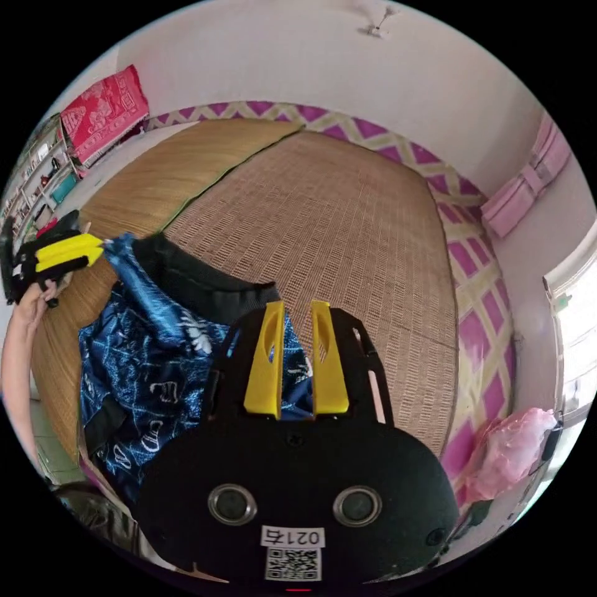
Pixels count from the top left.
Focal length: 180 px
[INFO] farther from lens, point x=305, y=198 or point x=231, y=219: Point x=305, y=198.
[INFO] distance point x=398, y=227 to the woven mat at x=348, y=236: 8.9 inches.
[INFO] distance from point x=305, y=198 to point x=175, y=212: 16.5 inches.
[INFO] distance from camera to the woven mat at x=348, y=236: 18.7 inches.
